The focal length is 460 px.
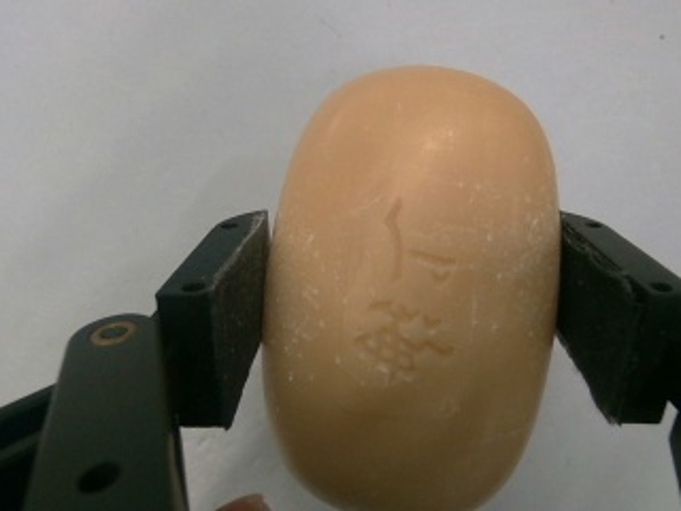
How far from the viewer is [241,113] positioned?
0.497 feet

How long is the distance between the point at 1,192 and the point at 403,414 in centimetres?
14.7

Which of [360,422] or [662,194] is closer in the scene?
[360,422]

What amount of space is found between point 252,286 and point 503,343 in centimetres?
4.9

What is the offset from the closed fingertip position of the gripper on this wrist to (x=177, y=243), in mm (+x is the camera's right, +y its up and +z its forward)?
(-63, -1, 40)

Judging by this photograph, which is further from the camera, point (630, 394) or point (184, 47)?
point (184, 47)

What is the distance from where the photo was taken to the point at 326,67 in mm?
151

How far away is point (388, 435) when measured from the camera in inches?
3.24

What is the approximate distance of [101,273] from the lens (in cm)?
14.8

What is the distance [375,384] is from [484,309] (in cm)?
2.3

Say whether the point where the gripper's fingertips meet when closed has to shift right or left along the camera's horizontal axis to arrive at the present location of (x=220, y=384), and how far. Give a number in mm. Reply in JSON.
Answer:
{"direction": "left", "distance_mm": 33}

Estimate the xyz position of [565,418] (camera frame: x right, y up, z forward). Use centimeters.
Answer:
(6.7, -4.8, 13.2)

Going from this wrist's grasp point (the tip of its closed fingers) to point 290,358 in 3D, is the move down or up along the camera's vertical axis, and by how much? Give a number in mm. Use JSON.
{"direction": "down", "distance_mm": 24}

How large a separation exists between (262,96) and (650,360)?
5.11 inches

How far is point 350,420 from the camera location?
0.273ft

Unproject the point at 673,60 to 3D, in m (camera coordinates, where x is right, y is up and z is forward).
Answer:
(0.110, 0.064, 0.143)

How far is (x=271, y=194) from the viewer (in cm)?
14.7

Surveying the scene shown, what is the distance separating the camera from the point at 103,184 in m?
0.15

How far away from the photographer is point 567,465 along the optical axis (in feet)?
0.43

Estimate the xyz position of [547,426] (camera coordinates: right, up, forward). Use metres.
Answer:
(0.062, -0.051, 0.132)

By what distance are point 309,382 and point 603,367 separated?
5.3cm

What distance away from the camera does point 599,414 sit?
0.13 metres

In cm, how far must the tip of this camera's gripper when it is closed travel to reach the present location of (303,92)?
7.0
